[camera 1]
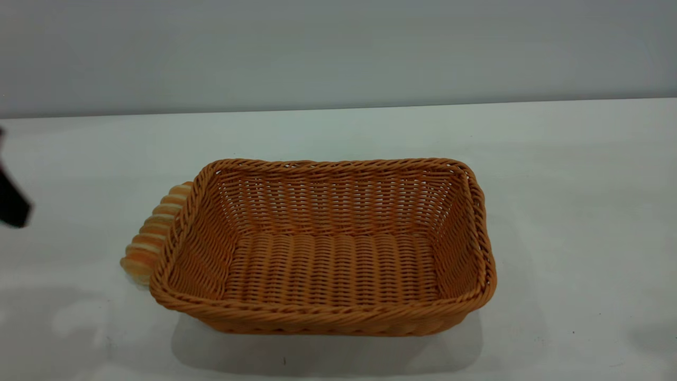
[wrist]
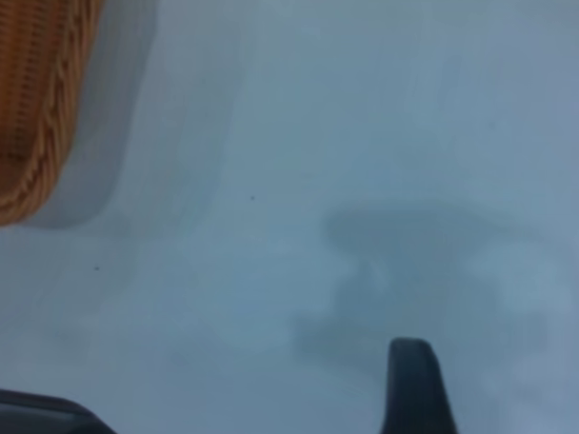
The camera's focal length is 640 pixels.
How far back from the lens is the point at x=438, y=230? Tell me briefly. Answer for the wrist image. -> 417 mm from the camera.
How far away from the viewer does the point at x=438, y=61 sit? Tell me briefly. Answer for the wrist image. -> Close to 421 mm.
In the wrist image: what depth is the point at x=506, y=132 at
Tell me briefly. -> Estimated at 419 mm.
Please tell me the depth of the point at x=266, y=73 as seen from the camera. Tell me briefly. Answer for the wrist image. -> 422 mm from the camera.
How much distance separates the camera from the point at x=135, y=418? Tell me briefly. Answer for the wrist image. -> Around 417 mm.
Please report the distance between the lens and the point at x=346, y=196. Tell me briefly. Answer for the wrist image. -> About 419 mm.
